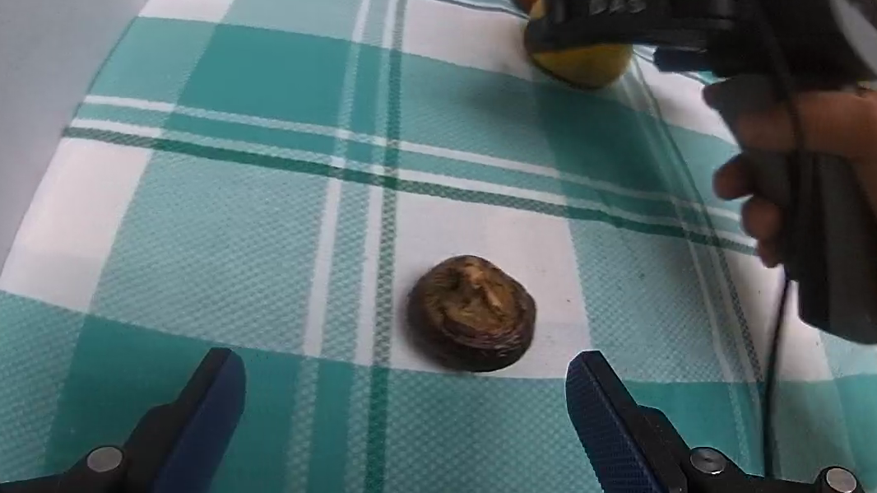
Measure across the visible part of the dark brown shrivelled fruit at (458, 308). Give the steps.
True size ≈ 4.1 cm
Edges: (418, 280), (524, 353)
Apparent size = √((524 - 418)² + (353 - 280)²) = 129 px
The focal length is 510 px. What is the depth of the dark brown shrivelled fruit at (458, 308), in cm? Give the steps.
Distance = focal length × true size / apparent size = 510 × 4.1 / 129 = 16.2 cm
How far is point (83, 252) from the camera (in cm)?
15.6
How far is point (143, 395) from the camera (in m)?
0.133
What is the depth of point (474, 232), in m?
0.200
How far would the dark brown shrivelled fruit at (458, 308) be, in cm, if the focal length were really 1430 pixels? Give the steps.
Distance = focal length × true size / apparent size = 1430 × 4.1 / 129 = 45.4 cm
